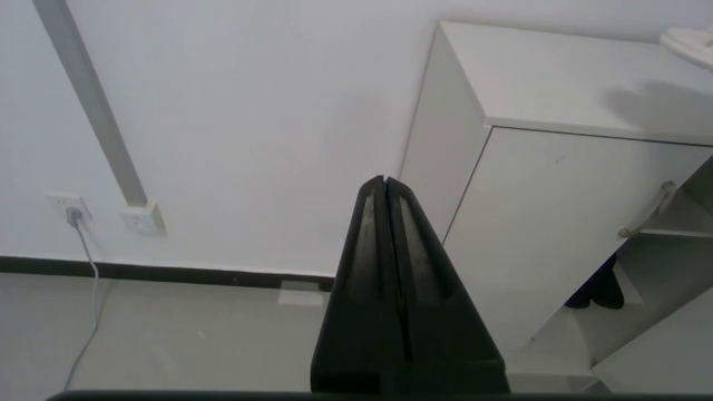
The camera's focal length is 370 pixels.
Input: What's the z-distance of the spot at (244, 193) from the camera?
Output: approximately 0.563 m
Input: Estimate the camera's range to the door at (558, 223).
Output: approximately 0.311 m
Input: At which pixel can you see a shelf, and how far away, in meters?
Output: (674, 230), 0.395 m
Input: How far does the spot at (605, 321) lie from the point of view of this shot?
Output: approximately 0.584 m
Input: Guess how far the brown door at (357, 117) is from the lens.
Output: I don't see any brown door in this image.
